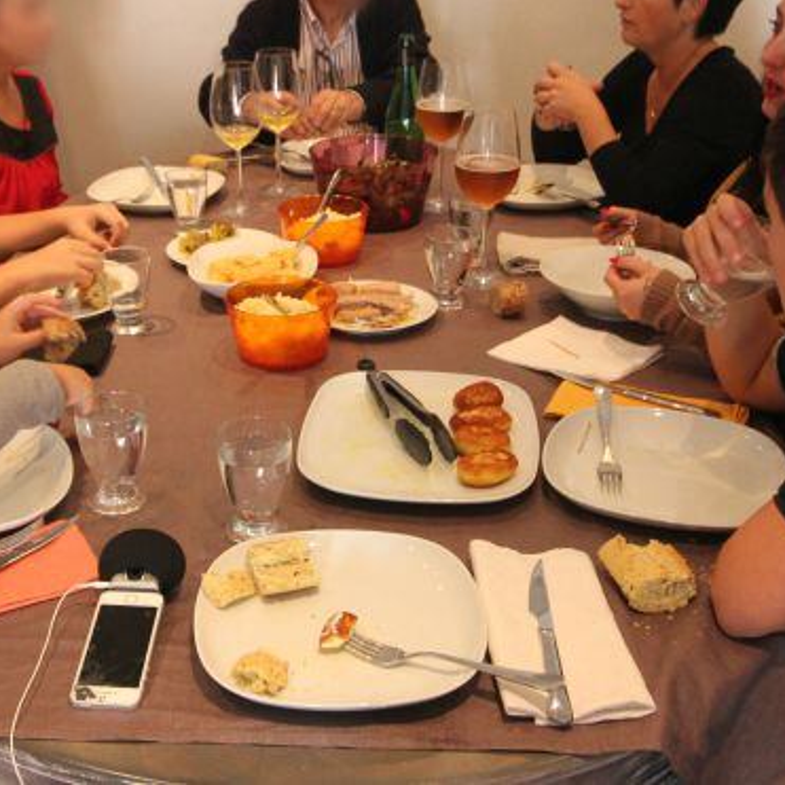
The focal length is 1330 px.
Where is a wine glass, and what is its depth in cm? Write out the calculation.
Location: (487, 176)
Endpoints: (479, 290), (494, 108)
Size in the image = sqrt((494 - 479)**2 + (290 - 108)**2) = 183 px
Actual size ~ 25.1 cm
Depth = focal length * actual size / size in the image = 1330 * 25.1 / 183 = 182.4 cm
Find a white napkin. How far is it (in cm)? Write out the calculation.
Location: (574, 635)
Endpoints: (479, 540), (627, 718)
Size in the image = sqrt((627 - 479)**2 + (718 - 540)**2) = 231 px
Actual size ~ 19.3 cm
Depth = focal length * actual size / size in the image = 1330 * 19.3 / 231 = 111.1 cm
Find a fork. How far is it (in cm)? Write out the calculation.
Location: (403, 656)
Endpoints: (348, 644), (566, 682)
Size in the image = sqrt((566 - 348)**2 + (682 - 644)**2) = 221 px
Actual size ~ 18.0 cm
Depth = focal length * actual size / size in the image = 1330 * 18.0 / 221 = 108.3 cm
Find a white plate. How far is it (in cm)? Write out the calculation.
Location: (381, 608)
Endpoints: (195, 642), (481, 608)
Size in the image = sqrt((481 - 195)**2 + (642 - 608)**2) = 288 px
Actual size ~ 24.6 cm
Depth = focal length * actual size / size in the image = 1330 * 24.6 / 288 = 113.6 cm
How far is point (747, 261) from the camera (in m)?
1.434
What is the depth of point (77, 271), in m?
1.699
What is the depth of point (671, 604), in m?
1.140
